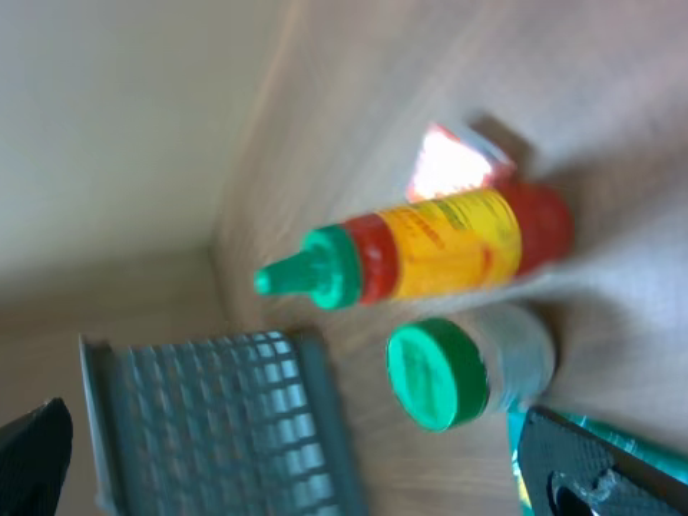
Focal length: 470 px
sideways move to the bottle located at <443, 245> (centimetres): 7.1 to the right
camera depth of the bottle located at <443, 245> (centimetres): 22.6
